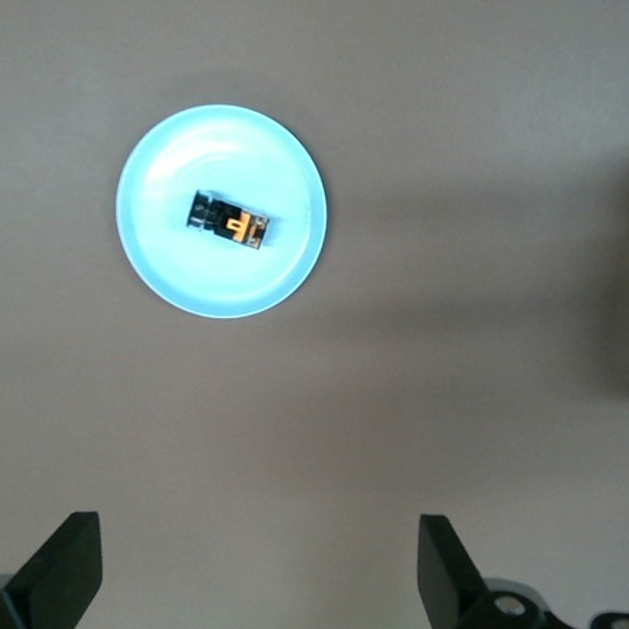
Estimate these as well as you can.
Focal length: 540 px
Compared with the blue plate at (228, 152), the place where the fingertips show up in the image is lower.
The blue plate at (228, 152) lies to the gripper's left.
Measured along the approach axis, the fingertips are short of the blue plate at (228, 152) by 0.328 m.
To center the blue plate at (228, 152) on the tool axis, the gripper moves 0.047 m left and 0.199 m up.
